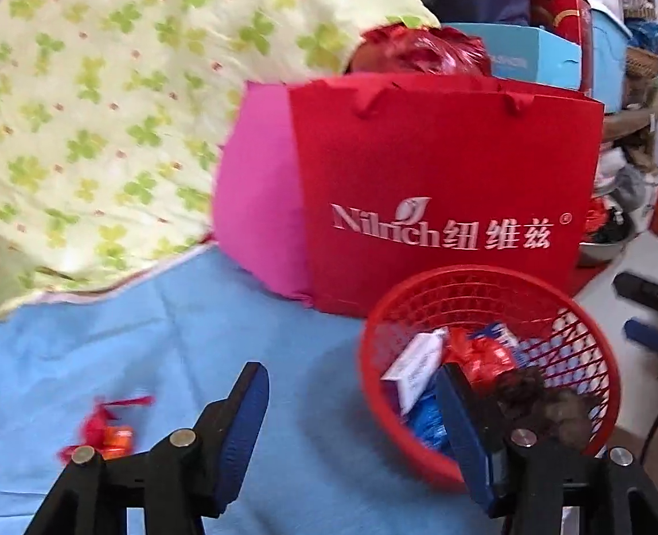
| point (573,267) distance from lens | 0.349 m |
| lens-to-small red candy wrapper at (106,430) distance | 0.355 m |
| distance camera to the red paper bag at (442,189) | 0.321 m |
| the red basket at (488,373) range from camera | 0.286 m |
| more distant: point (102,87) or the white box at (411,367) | point (102,87) |
